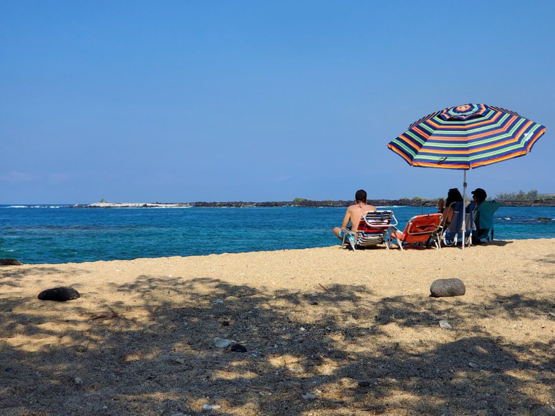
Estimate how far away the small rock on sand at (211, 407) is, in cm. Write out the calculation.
Endpoints: (202, 407), (220, 407)
Real size: about 12.1 cm
Size in pixels = 220 - 202 = 18 px
Focal length: about 450 px
Depth = focal length * real size / size in pixels = 450 * 12.1 / 18 = 302.5 cm
